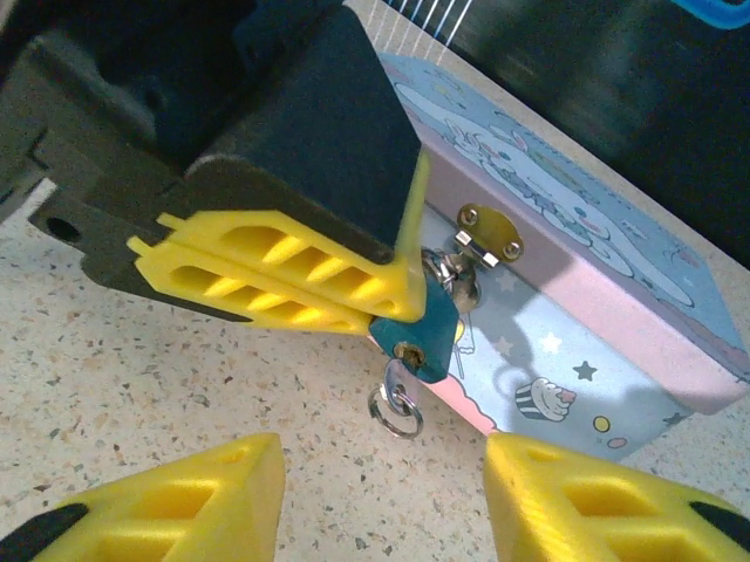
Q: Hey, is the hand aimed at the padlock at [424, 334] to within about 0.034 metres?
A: Yes.
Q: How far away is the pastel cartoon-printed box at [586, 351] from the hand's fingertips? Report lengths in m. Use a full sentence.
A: The pastel cartoon-printed box at [586, 351] is located 0.082 metres from the end effector's fingertips.
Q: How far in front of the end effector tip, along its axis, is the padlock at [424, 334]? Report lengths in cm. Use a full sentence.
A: The approach depth from the fingertips to the padlock at [424, 334] is about 3.0 centimetres.
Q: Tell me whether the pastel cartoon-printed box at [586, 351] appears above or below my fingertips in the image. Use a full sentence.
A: In the image, the pastel cartoon-printed box at [586, 351] is above the fingertips.
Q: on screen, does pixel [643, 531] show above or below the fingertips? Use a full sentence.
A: In the image, pixel [643, 531] is below the fingertips.
